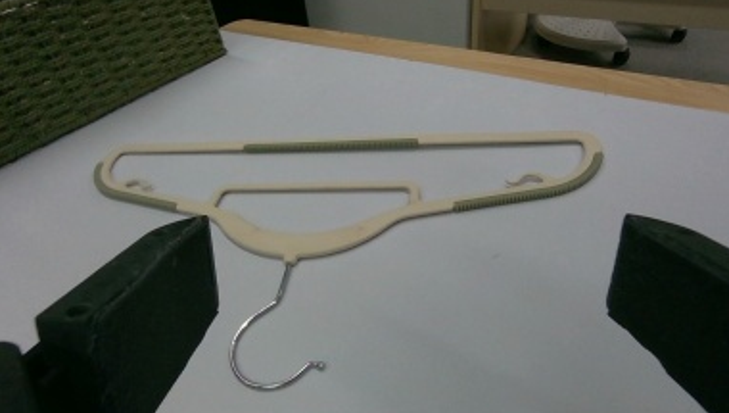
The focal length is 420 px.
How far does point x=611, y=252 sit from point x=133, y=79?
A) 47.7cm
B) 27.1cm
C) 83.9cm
A
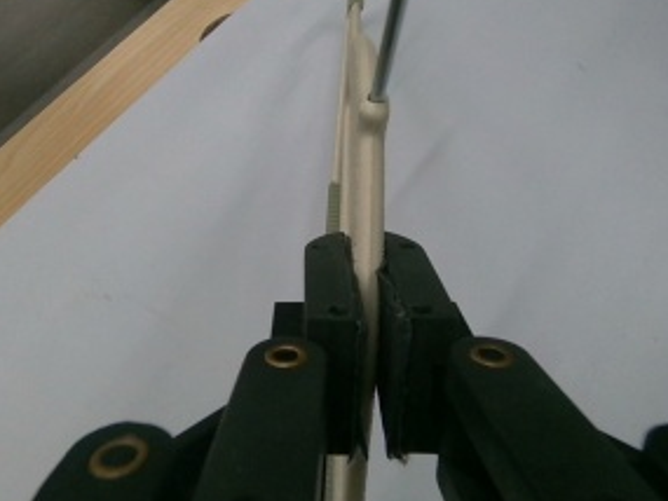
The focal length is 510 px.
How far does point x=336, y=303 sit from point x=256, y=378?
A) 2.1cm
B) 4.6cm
A
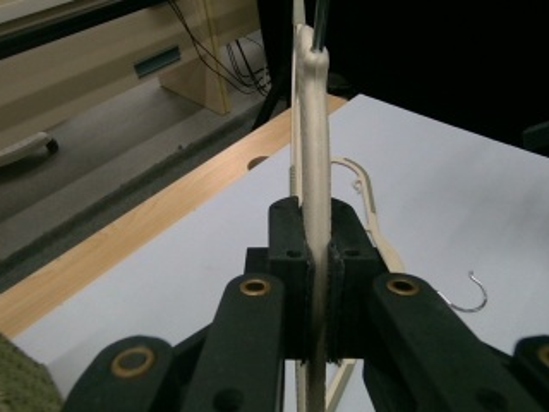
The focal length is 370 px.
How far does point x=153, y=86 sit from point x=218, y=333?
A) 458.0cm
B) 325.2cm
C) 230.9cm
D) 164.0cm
C
